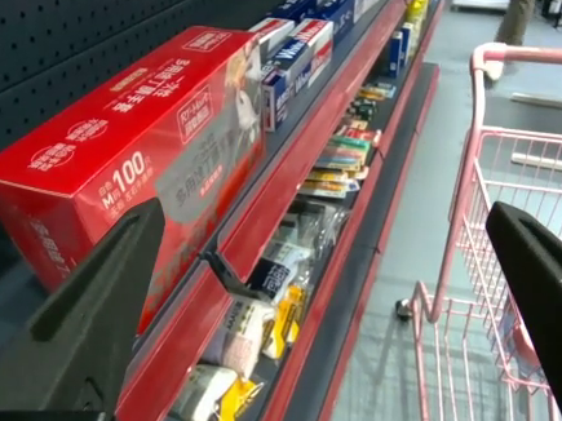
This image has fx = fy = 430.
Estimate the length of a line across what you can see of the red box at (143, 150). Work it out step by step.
Real size ≈ 12.5 cm
Endpoints: (101, 87), (203, 240)
Size in pixels = √((203 - 101)² + (240 - 87)²) = 184 px
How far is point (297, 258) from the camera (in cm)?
75.0
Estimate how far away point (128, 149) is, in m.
0.23
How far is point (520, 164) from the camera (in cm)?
188.7
